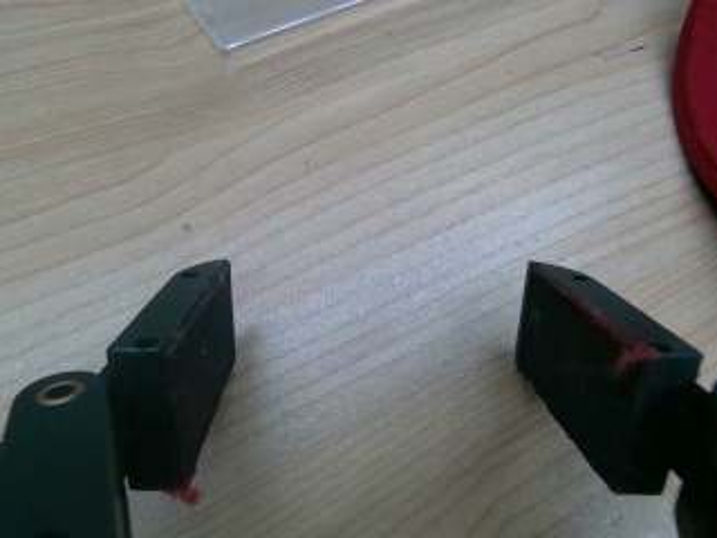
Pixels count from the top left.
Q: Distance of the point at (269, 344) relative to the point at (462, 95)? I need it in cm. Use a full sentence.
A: Going straight from the point at (462, 95) to the point at (269, 344) covers 9.7 cm.
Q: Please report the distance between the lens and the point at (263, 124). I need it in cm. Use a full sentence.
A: From the lens, the point at (263, 124) is about 14.1 cm away.
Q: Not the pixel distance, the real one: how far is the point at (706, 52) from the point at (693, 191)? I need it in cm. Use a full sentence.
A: The direct distance between the point at (706, 52) and the point at (693, 191) works out to 5.5 cm.
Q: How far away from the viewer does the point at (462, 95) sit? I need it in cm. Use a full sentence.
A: From where the picture was taken, the point at (462, 95) is about 15.0 cm away.
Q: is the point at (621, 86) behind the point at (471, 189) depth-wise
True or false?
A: True.
